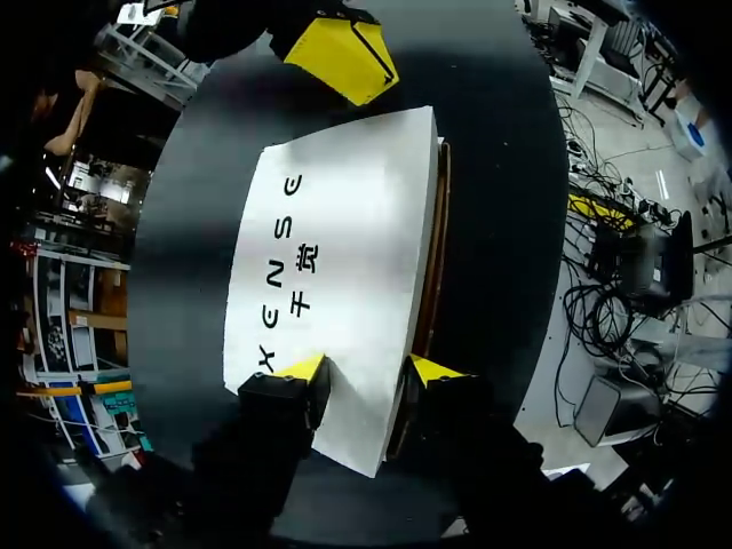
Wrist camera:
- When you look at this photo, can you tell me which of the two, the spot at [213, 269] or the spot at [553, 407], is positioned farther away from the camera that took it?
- The spot at [553, 407], I'd say.
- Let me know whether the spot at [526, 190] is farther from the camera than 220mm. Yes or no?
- no
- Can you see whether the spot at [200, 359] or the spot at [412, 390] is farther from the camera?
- I'd go with the spot at [200, 359].
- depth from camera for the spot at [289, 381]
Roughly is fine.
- It's about 76mm away.
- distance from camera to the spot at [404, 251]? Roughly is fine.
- Close to 94mm.
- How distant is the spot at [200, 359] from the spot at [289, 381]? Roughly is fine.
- ~234mm
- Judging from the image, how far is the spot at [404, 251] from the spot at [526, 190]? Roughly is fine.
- 120mm or so.
